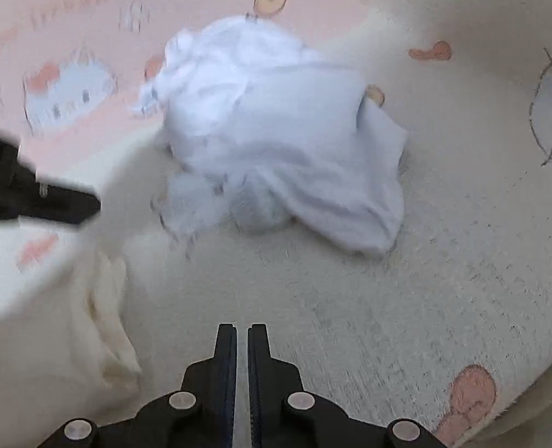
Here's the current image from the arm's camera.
Question: Depth reading at the surface at (225, 368) (centimetres)? Answer in JSON.
Answer: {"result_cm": 9.3}

Question: Tell me which of the surface at (67, 36) and the surface at (191, 438) sits nearer to the lens. Answer in JSON.
Answer: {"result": "surface at (191, 438)"}

Question: Quick check: how far is the surface at (67, 36) from the surface at (105, 12) (centimetres)? Answer in JSON.
Answer: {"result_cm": 7.9}

